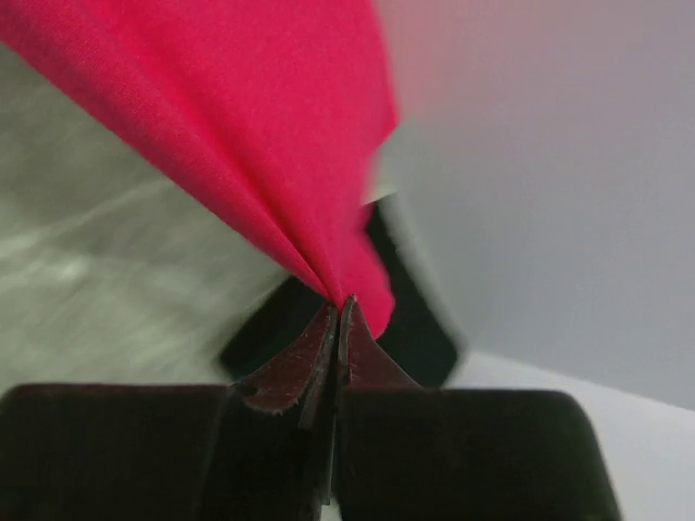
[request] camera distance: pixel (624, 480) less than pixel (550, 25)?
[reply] No.
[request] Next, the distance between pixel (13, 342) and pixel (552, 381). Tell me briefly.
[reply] Around 20.0 inches.
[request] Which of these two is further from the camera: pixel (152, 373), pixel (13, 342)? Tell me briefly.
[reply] Pixel (152, 373) is farther.
